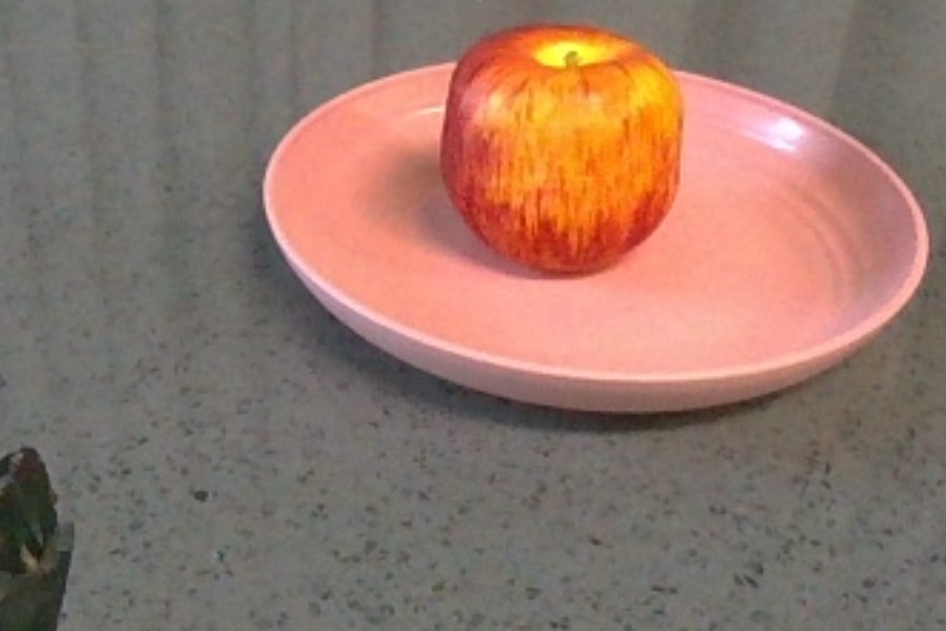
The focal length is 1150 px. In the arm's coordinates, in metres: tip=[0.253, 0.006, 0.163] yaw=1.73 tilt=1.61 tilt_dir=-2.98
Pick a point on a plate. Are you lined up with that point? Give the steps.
Plate: at (784, 272)
Spot straight below the gripper: below the image
Offset right in the image ≈ 0.107 m
Offset up in the image ≈ 0.213 m
Image right, in the arm's axes = (cos(yaw), sin(yaw)) = (cos(1.73), sin(1.73)) = (-0.159, 0.987)
Image up, in the arm's axes = (-sin(yaw), cos(yaw)) = (-0.987, -0.159)
Move = offset right · image right + offset up · image up = 0.107 · (-0.159, 0.987) + 0.213 · (-0.987, -0.159) = (-0.227, 0.072) m
New position = tip + move = (0.253, 0.006) + (-0.227, 0.072) = (0.026, 0.078) m
Distance to move = √((-0.227)² + 0.072²) = 0.238 m
Lined up (within 0.02 m)? 0.238 ≥ 0.02, so no
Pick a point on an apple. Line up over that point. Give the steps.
Apple: at (561, 149)
Spot straight below the gripper: below the image
Offset right in the image ≈ 0.035 m
Offset up in the image ≈ 0.199 m
Image right, in the arm's axes = (cos(yaw), sin(yaw)) = (cos(1.73), sin(1.73)) = (-0.159, 0.987)
Image up, in the arm's axes = (-sin(yaw), cos(yaw)) = (-0.987, -0.159)
Move = offset right · image right + offset up · image up = 0.035 · (-0.159, 0.987) + 0.199 · (-0.987, -0.159) = (-0.202, 0.003) m
New position = tip + move = (0.253, 0.006) + (-0.202, 0.003) = (0.051, 0.009) m
Distance to move = √((-0.202)² + 0.003²) = 0.202 m
Lined up to begin with (within 0.02 m)? 0.202 ≥ 0.02, so no
